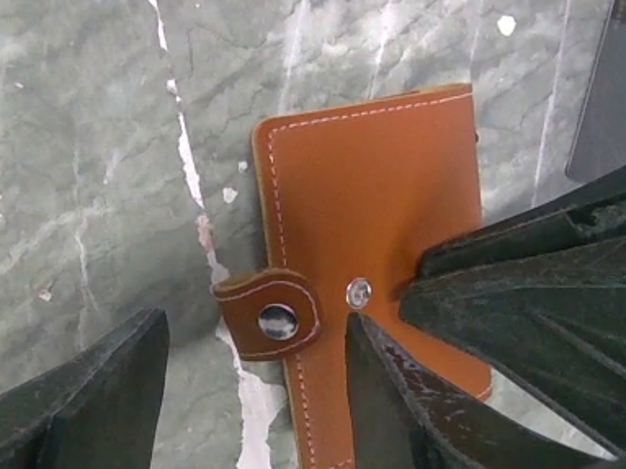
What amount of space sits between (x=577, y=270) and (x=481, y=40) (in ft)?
0.323

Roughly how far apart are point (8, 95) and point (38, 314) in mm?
53

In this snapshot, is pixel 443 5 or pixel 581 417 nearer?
pixel 581 417

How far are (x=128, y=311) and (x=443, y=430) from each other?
10.7cm

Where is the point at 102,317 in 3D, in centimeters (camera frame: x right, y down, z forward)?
(-5.5, 2.2, 16.2)

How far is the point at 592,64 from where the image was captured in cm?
23.9

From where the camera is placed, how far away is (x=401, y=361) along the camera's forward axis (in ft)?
0.361

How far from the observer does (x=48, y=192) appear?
15.1cm

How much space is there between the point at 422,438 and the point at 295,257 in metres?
0.093

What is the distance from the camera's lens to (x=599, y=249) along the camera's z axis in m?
0.142

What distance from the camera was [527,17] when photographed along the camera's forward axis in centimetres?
21.9

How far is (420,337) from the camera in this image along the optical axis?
19.4cm

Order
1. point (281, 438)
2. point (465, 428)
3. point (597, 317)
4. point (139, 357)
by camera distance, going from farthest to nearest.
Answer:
point (281, 438) > point (597, 317) > point (139, 357) > point (465, 428)

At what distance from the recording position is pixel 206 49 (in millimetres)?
165

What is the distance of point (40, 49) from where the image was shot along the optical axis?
0.477ft

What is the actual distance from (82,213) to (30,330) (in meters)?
0.032

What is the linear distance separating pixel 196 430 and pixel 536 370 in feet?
0.311

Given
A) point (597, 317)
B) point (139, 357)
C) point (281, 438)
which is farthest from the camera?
point (281, 438)

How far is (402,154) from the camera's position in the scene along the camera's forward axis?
0.598 feet

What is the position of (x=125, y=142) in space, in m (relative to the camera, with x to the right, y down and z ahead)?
(-0.047, -0.023, 0.158)

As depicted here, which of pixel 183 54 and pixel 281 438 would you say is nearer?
pixel 183 54

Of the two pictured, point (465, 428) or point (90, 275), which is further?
point (90, 275)

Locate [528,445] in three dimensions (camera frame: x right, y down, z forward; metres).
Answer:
(0.025, 0.025, 0.075)
